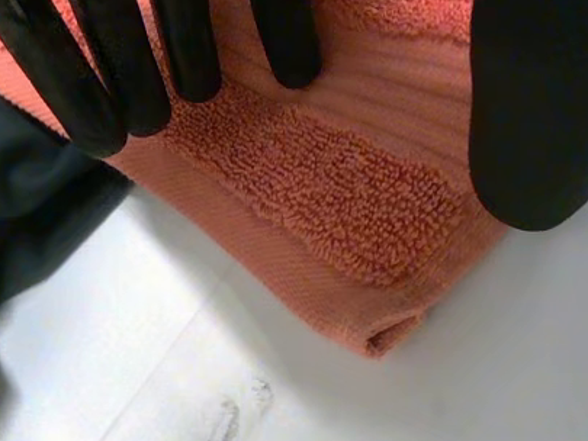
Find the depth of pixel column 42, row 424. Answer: The camera is 0.159 m from pixel column 42, row 424.
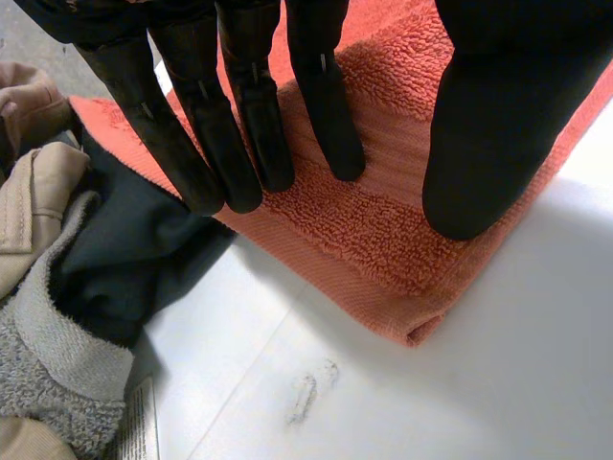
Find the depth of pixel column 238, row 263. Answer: The camera is 0.183 m from pixel column 238, row 263.
